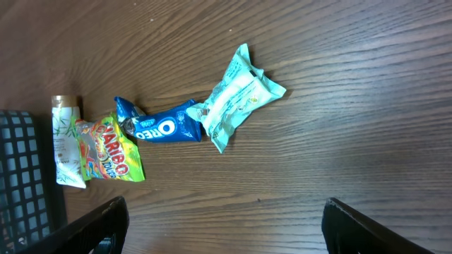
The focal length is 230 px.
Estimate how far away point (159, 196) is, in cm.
40.9
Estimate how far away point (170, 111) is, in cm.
33.8
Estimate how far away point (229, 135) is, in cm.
30.7
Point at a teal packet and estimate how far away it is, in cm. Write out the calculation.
Pixel: (245, 90)
Edge pixels: (203, 125), (262, 70)
Size in the image = √((262 − 203)² + (125 − 70)²) = 81 px
Real size ≈ 9.8 cm
Distance = focal length × real size / size in the image = 230 × 9.8 / 81 = 27.8 cm
